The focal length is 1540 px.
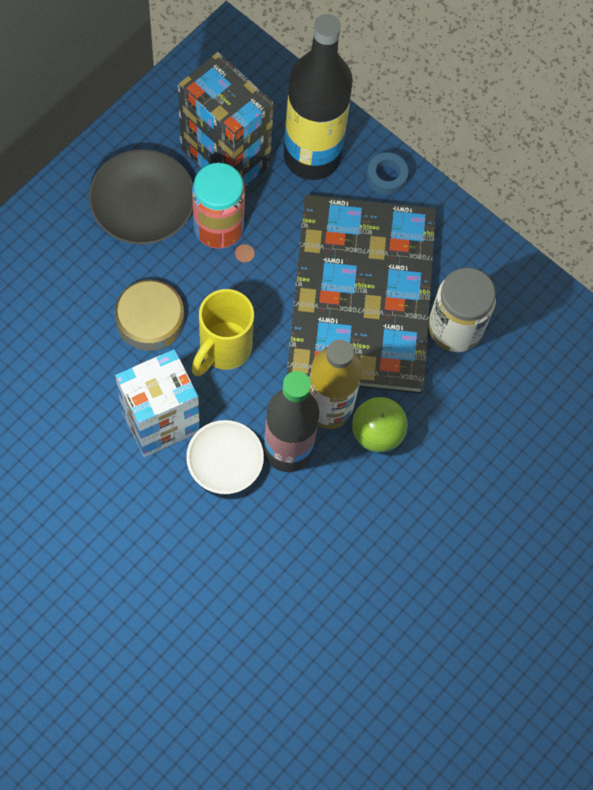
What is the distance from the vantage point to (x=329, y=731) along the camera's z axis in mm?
1766

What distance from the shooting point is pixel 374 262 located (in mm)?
1949

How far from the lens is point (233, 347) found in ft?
6.046

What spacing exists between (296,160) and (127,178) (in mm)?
220

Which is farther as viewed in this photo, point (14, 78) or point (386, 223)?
point (14, 78)

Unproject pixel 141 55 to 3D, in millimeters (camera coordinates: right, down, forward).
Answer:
(-243, -532, 2407)

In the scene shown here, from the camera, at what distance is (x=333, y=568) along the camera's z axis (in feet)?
6.006

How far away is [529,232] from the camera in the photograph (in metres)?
2.970

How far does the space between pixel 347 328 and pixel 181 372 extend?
0.255 meters

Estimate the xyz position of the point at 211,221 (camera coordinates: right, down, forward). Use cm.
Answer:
(-10.5, -21.4, 188.8)

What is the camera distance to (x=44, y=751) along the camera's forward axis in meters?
1.743

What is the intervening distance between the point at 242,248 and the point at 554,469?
1.581ft

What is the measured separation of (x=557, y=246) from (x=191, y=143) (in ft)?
3.895

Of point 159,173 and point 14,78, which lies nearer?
point 159,173

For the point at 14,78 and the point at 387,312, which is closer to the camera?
the point at 387,312

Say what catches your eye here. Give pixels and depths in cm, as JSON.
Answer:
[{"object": "jar", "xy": [462, 309], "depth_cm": 182.8}]

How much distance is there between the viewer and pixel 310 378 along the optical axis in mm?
1794

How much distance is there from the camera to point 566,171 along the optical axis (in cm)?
301.9
